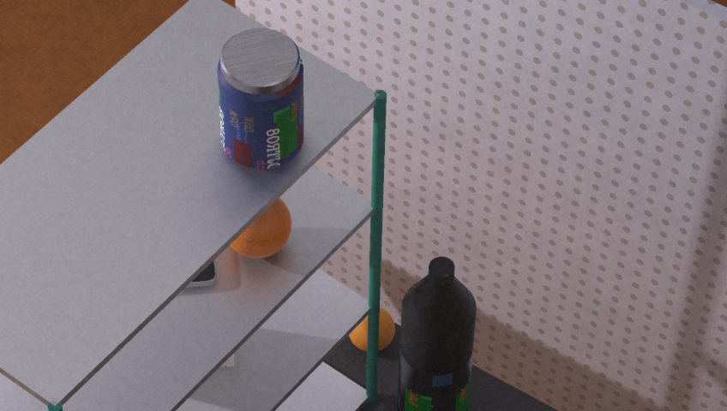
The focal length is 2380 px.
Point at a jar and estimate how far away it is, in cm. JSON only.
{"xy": [261, 98], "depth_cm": 238.9}
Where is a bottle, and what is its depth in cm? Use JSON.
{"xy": [436, 342], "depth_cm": 278.0}
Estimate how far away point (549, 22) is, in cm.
292.4
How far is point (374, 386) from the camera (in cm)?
296.7
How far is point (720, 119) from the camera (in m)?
2.864
